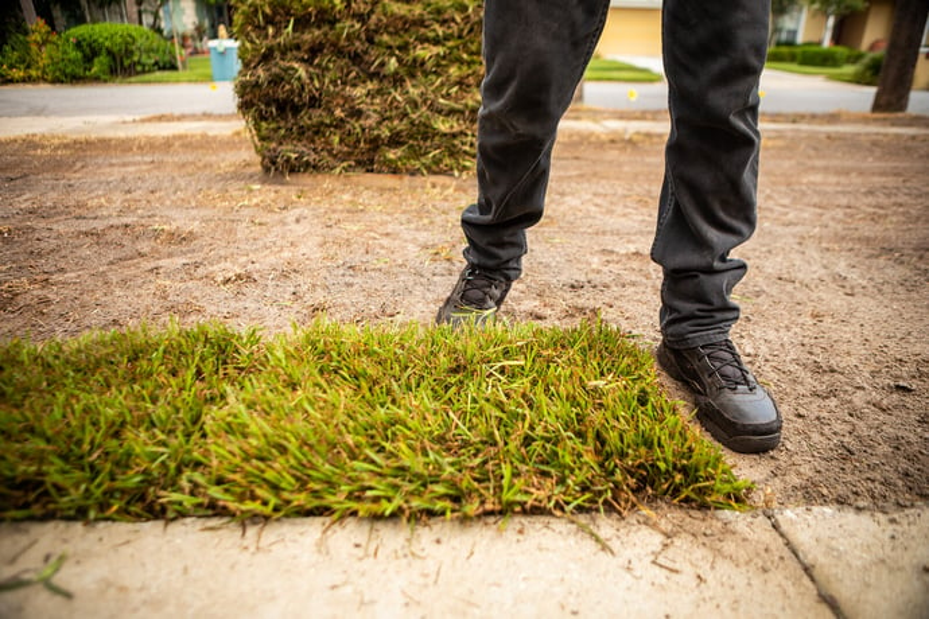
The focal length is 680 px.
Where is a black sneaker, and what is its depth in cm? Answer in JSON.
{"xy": [726, 396], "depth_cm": 110.1}
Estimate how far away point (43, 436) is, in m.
1.023
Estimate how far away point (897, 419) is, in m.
1.109
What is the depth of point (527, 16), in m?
1.095
